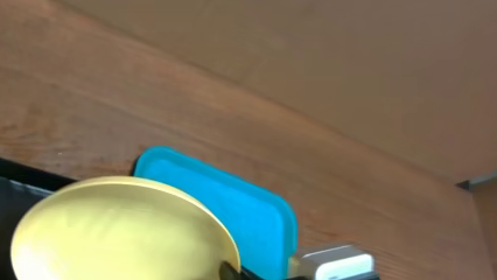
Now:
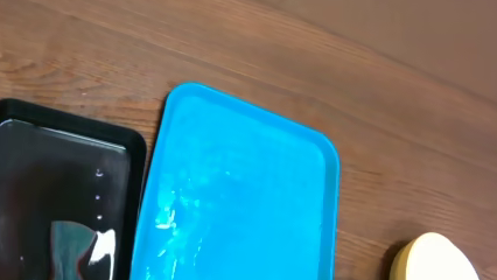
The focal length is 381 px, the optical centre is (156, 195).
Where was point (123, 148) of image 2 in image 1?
hidden
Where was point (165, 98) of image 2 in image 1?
[135, 160]
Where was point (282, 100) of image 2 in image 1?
[244, 166]
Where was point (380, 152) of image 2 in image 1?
[334, 215]
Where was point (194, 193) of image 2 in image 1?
hidden
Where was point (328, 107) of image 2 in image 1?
[285, 173]
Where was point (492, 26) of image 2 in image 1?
[420, 109]
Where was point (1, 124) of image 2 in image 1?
out of view
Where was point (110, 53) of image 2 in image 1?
[86, 118]
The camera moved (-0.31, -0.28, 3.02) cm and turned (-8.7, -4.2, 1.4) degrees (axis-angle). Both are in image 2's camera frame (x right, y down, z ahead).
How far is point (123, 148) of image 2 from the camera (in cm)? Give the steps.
Match in image 1: hidden, so can't triangulate
Depth ≈ 49.7 cm
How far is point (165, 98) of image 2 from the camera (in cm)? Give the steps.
Match in image 1: (135, 160)
Lens distortion: small
Corrected for the turn = (135, 160) rotated by (8.7, 4.2, -1.4) degrees = (161, 101)
Parallax in x = 161 - 165 = -4 px, too small to triangulate
Depth ≈ 54.3 cm
